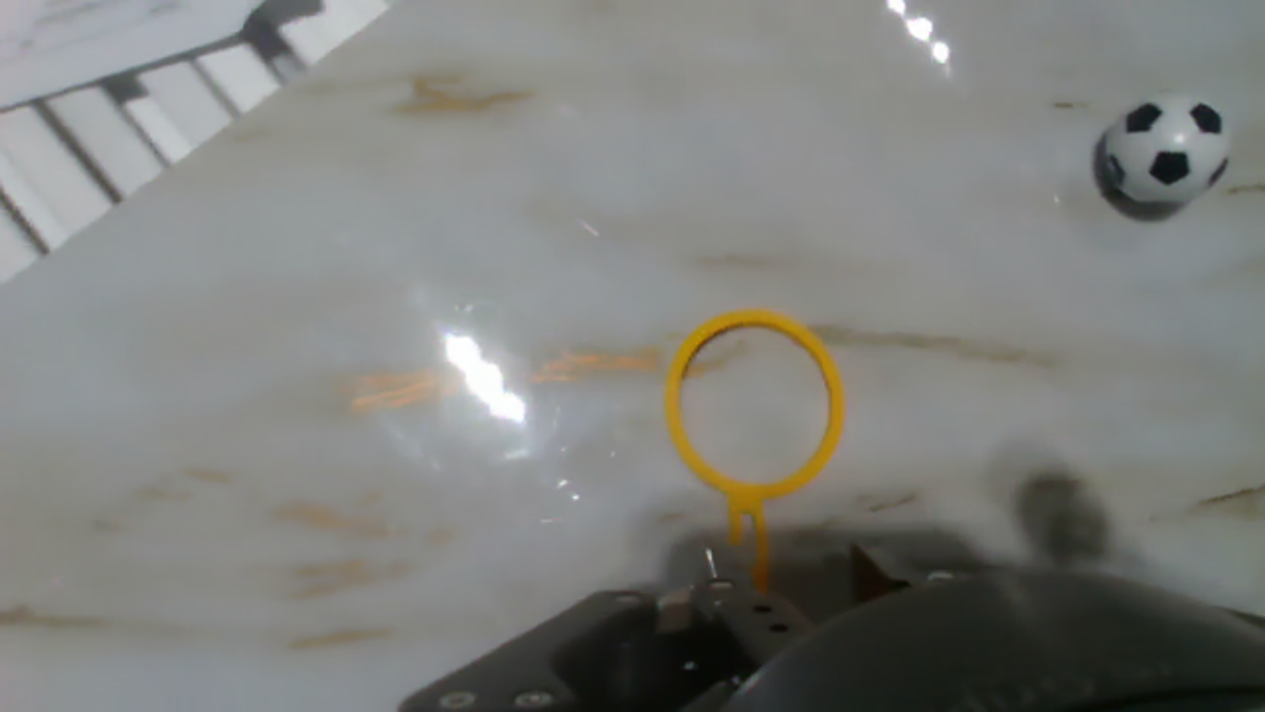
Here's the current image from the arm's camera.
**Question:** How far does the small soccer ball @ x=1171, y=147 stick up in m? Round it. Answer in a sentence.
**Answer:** It stands 0.03m high.

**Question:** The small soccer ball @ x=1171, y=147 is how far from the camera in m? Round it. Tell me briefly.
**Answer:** Around 0.27m.

